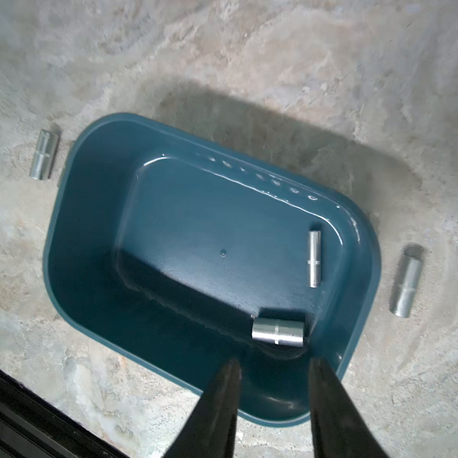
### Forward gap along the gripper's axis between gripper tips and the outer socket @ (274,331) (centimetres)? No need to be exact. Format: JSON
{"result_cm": 10}

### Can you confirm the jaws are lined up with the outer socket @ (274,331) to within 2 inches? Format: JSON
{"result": false}

